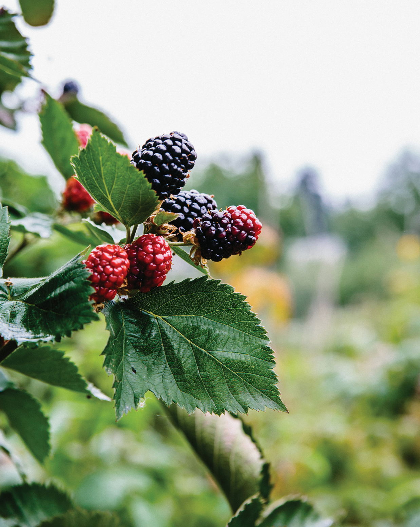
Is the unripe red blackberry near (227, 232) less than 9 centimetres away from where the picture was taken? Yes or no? no
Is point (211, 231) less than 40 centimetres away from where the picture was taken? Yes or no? yes
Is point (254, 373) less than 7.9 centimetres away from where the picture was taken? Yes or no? no
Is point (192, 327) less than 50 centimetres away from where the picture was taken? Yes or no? yes
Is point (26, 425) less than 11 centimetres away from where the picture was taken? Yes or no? no
